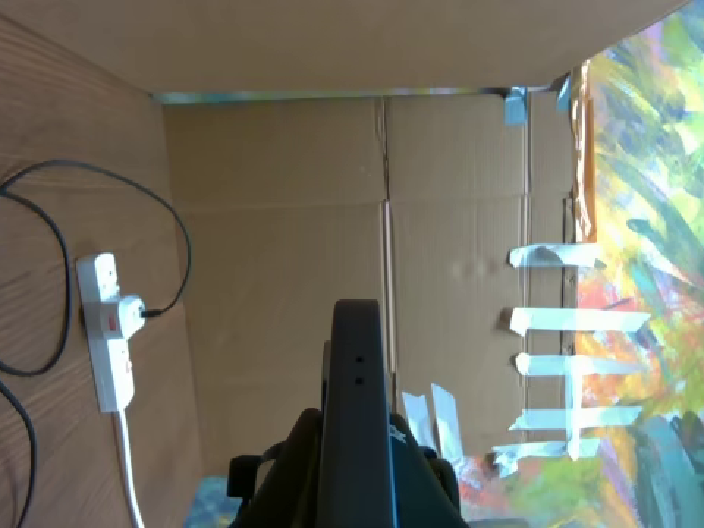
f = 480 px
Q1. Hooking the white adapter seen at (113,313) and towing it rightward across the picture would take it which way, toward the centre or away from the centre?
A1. Toward the centre.

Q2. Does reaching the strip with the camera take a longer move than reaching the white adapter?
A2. Yes.

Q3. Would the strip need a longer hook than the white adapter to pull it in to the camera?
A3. Yes.

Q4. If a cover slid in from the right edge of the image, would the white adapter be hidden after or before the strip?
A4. After.

